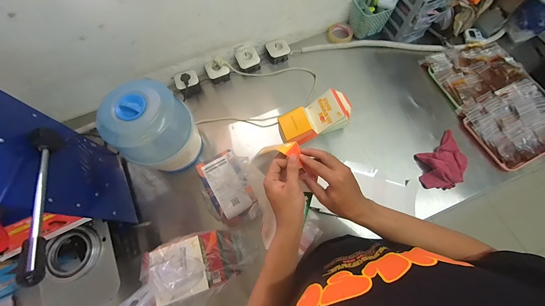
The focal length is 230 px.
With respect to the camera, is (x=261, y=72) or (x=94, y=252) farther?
(x=261, y=72)

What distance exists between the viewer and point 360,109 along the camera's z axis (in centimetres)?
81.5

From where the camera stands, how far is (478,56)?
880 mm

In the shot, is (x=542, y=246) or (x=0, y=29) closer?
(x=0, y=29)

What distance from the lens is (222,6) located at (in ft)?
2.329

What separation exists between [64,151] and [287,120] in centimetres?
58.1

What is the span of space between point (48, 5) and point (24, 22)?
7.0cm

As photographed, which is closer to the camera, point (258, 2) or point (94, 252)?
point (94, 252)

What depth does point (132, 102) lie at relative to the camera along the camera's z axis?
0.571m

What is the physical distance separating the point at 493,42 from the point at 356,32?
1.753 ft

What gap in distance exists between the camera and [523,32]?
2.791ft

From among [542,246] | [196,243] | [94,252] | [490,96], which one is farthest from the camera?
[542,246]

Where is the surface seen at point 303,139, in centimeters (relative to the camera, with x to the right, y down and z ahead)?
(10.2, -4.4, 76.8)

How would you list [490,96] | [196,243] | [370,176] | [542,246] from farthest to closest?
1. [542,246]
2. [490,96]
3. [370,176]
4. [196,243]

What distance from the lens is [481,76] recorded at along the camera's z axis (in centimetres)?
84.8

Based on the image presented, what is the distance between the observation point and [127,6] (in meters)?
0.621

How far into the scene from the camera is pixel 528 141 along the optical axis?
0.745 metres

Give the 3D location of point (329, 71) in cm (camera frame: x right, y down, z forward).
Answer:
(23.5, -33.6, 95.9)

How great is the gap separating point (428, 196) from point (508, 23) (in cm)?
73.4

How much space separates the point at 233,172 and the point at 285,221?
1.020 ft

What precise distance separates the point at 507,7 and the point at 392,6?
52.2cm

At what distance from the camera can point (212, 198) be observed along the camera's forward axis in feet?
2.116

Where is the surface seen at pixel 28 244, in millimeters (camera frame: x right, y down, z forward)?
(-337, 127, 322)
